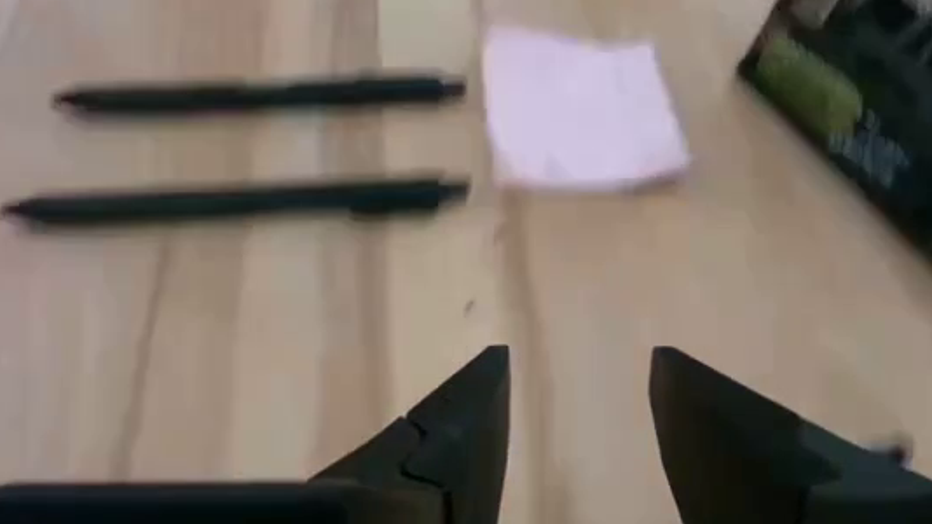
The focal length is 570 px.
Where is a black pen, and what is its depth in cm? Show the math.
Position in the image: (388, 198)
Edge pixels: (2, 211), (466, 195)
Span in pixels = √((466 - 2)² + (211 - 195)²) = 464 px
Actual span ≈ 14.7 cm
Depth = focal length · actual span / span in pixels = 570 · 14.7 / 464 = 18.1 cm
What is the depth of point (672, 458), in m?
0.092
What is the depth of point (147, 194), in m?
0.184
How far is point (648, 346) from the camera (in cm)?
18.7
